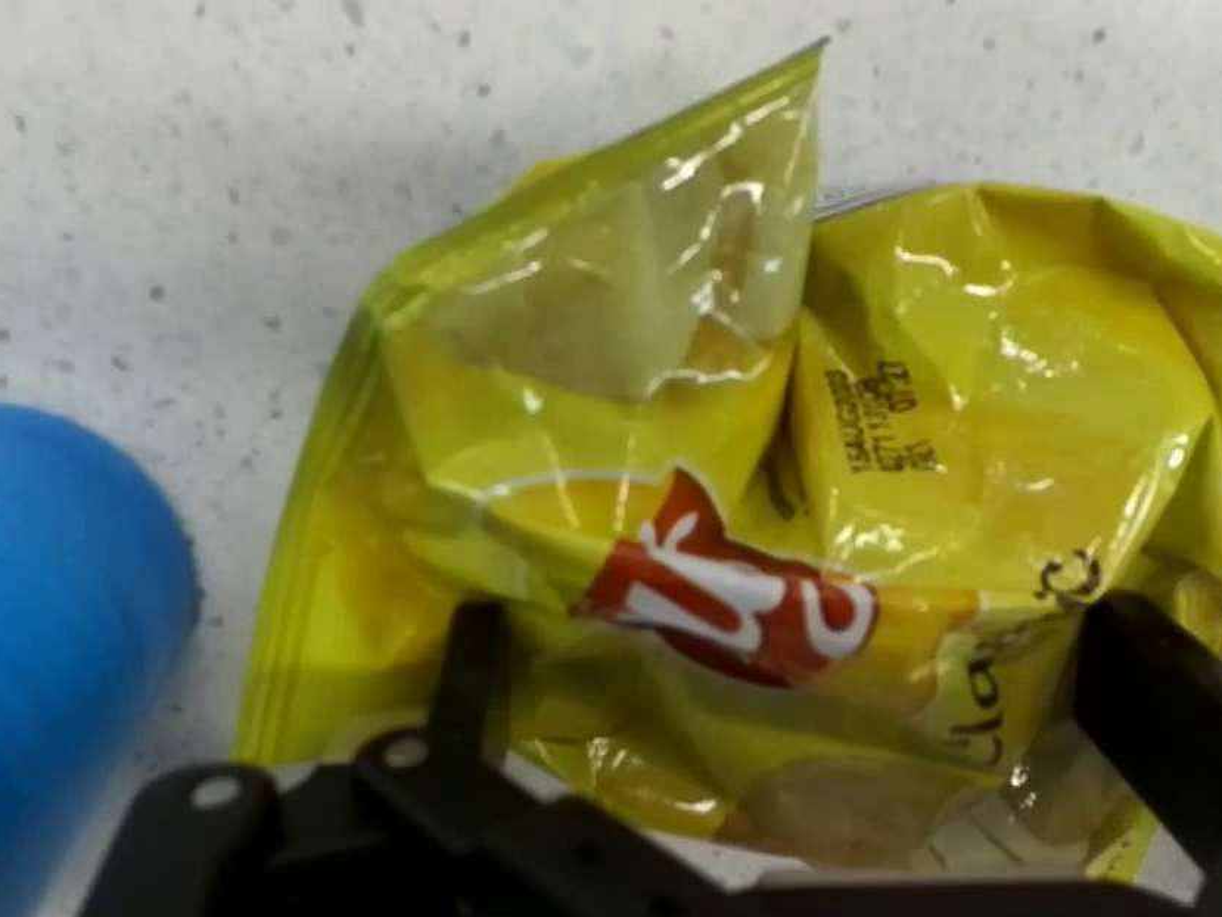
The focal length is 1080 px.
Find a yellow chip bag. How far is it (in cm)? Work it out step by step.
Position in the image: (795, 444)
Endpoints: (697, 834), (946, 188)
Apparent size = sqrt((946 - 697)^2 + (834 - 188)^2) = 692 px
Actual size: about 9.2 cm
Distance = focal length * actual size / apparent size = 1080 * 9.2 / 692 = 14.4 cm
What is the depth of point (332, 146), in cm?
15.4
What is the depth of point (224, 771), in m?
0.109
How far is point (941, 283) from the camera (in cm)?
13.8
